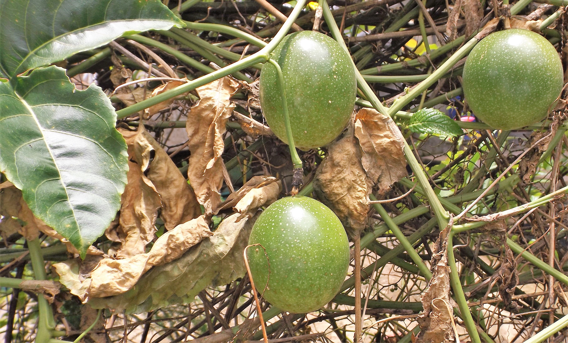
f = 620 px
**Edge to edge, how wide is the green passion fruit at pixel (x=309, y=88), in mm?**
54 millimeters

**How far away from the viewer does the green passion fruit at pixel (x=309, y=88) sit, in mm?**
337 millimeters

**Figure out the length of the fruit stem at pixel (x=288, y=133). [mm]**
76 millimeters

